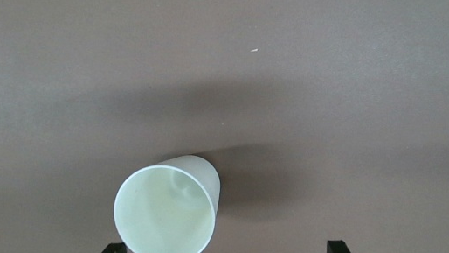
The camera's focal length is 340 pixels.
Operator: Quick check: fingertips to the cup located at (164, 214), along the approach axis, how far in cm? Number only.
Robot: 12.8
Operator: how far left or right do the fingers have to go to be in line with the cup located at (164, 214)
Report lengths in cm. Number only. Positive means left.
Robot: 6.2
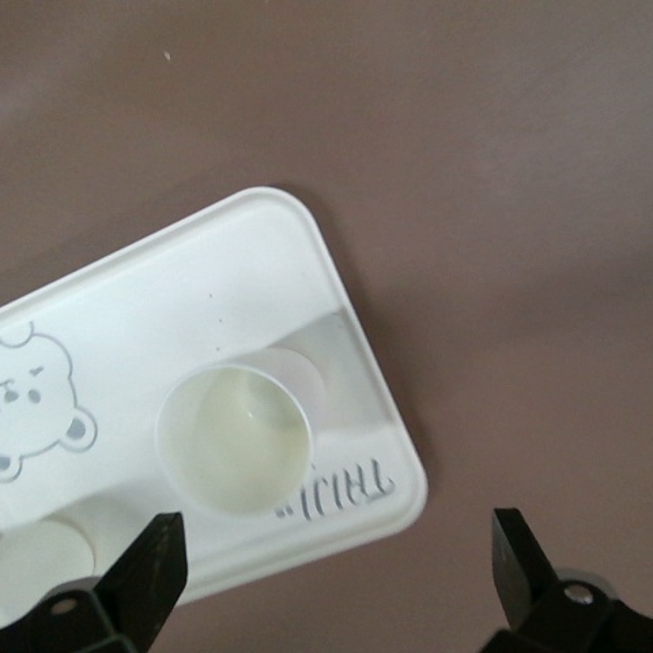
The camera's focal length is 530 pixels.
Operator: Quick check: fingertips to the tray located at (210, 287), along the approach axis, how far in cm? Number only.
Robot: 15.6
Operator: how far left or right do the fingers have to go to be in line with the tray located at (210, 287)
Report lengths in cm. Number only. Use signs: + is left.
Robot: 8.5
